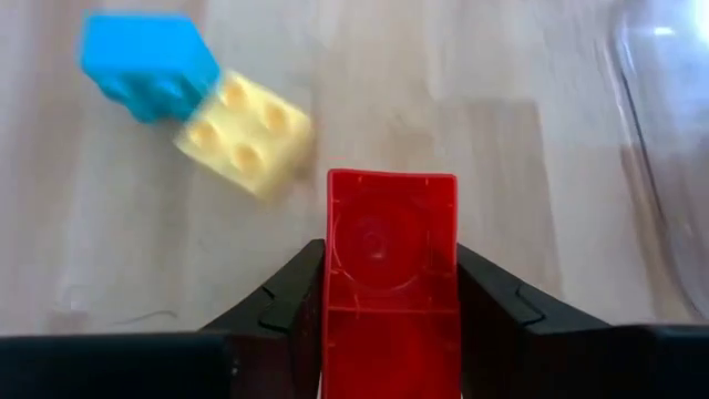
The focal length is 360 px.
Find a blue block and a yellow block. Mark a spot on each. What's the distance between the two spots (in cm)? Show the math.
Blue block: pixel (144, 61), depth ≈ 10.8 cm
Yellow block: pixel (245, 132), depth ≈ 11.5 cm
Gap across the image ≈ 3.5 cm
Depth gap = 11.5 - 10.8 = 0.7 cm
Total distance = sqrt(gap across the image^2 + depth gap^2) = sqrt(3.5^2 + 0.7^2) = 3.6 cm
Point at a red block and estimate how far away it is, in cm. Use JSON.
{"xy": [390, 276], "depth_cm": 8.2}
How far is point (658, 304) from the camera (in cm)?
12.7
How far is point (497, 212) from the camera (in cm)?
13.3
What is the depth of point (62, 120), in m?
0.135
